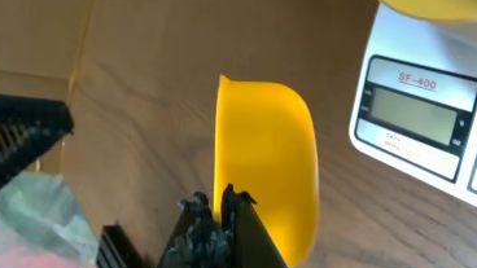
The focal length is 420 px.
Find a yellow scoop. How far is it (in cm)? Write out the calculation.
Position in the image: (266, 143)
Edges: (215, 171), (316, 171)
Size in the image = 316 − 215 = 101 px
Actual size ≈ 2.8 cm
Depth = focal length × actual size / size in the image = 420 × 2.8 / 101 = 11.6 cm
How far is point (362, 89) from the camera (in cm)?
26.5
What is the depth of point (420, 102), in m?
0.232
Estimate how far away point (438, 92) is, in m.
0.223
